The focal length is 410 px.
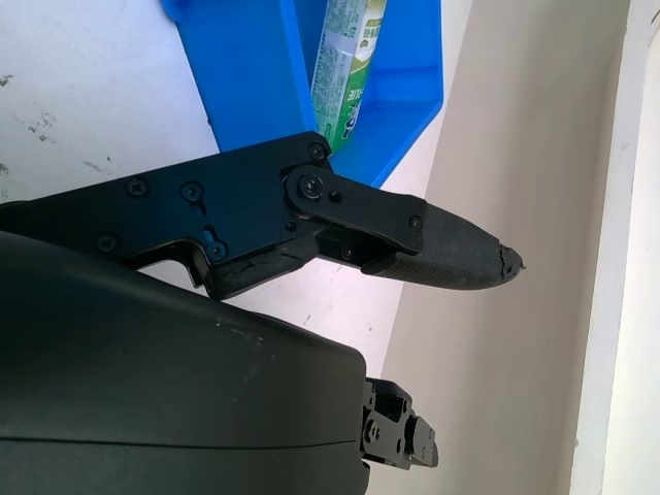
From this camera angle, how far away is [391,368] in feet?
1.720

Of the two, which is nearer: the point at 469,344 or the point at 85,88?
the point at 85,88

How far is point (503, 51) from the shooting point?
56.6cm

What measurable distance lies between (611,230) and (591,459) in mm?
210

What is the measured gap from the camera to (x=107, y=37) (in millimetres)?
172

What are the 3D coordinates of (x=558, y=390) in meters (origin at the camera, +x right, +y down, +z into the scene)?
(0.234, 0.151, 0.429)

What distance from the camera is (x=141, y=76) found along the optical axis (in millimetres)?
188

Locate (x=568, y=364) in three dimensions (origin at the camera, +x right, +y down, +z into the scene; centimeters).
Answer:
(24.6, 12.4, 43.0)

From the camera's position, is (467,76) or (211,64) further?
(467,76)

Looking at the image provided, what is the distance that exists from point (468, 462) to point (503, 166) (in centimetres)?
36.1

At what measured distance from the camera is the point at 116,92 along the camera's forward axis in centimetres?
17.9

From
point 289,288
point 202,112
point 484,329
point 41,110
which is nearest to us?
point 41,110

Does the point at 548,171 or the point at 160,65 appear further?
the point at 548,171

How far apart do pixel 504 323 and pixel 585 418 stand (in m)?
0.132

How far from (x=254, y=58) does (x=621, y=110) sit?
1.334 feet

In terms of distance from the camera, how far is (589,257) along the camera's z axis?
0.447 m

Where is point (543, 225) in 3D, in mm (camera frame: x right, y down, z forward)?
(244, -28, 480)

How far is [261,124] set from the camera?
21.3cm

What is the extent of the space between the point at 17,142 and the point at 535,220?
49.1 cm

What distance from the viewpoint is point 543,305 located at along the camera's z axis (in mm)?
457

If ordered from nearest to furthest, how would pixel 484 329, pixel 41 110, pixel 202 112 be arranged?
pixel 41 110 → pixel 202 112 → pixel 484 329

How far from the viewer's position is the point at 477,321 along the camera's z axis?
48.8cm

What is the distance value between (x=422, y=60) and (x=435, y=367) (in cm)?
34.7
